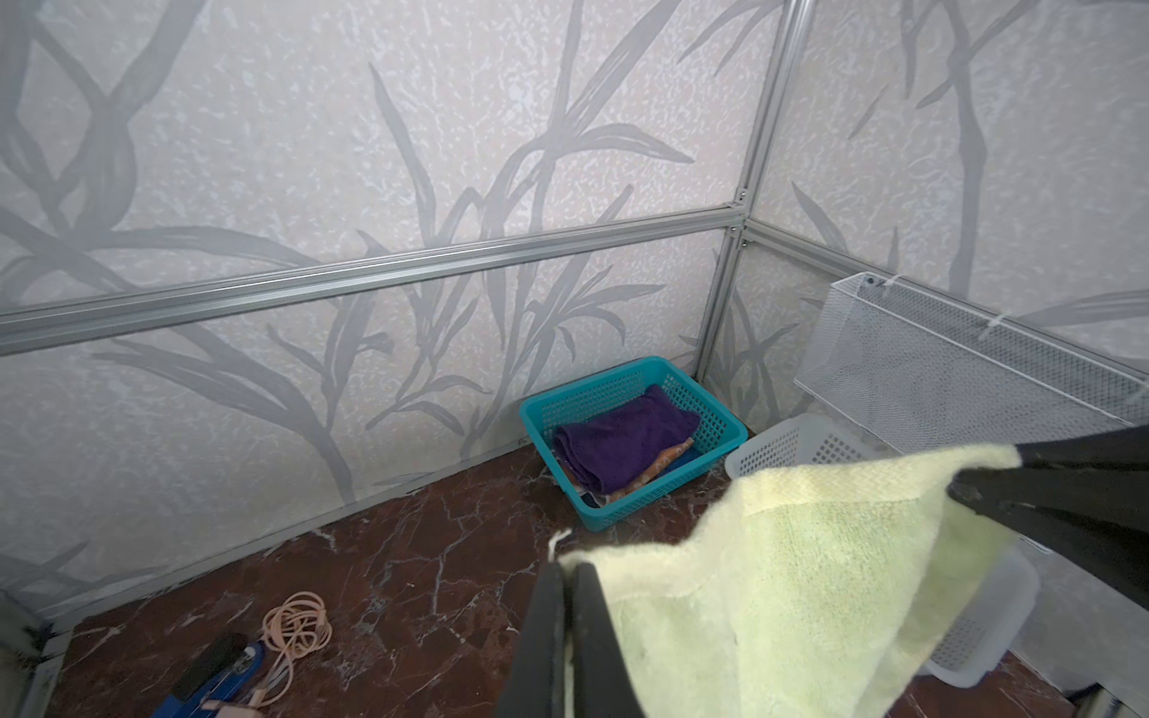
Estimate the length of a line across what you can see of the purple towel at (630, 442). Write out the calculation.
True size ≈ 13.5 cm
Edges: (615, 408), (643, 471)
Size in the image = √((643 - 615)² + (471 - 408)²) = 69 px
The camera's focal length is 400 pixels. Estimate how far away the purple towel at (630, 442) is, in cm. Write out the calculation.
Distance = focal length × true size / size in the image = 400 × 13.5 / 69 = 78.3 cm
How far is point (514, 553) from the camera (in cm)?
63.6
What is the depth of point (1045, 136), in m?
0.472
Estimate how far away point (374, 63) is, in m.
0.440
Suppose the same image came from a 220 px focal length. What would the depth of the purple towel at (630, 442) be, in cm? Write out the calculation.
Distance = focal length × true size / size in the image = 220 × 13.5 / 69 = 43.0 cm
